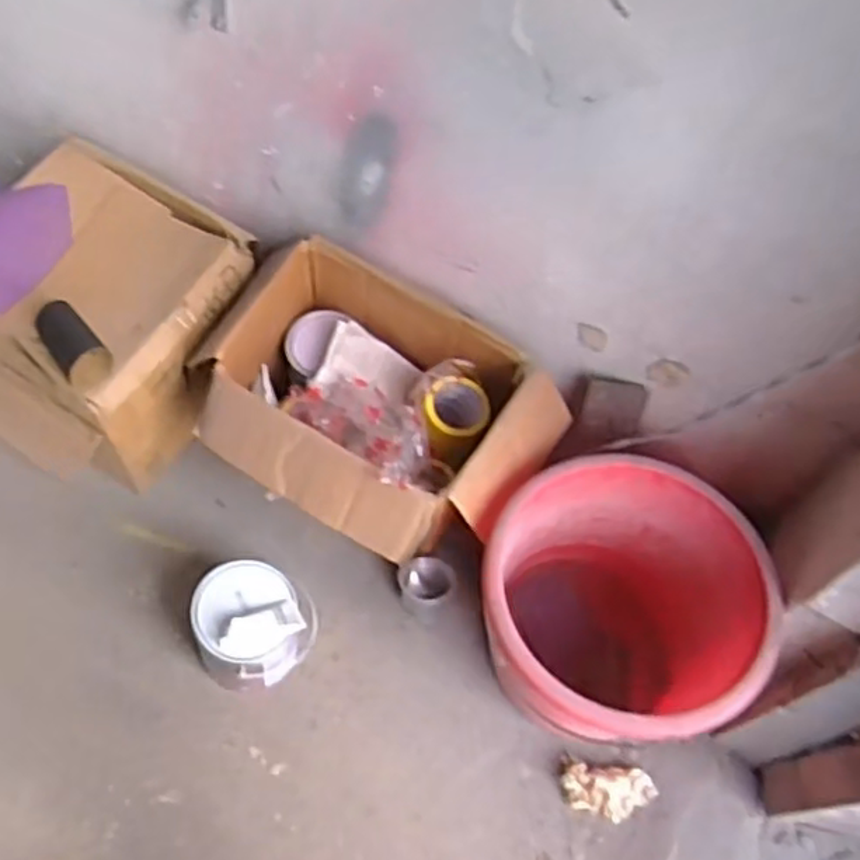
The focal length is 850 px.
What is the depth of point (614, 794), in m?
1.26
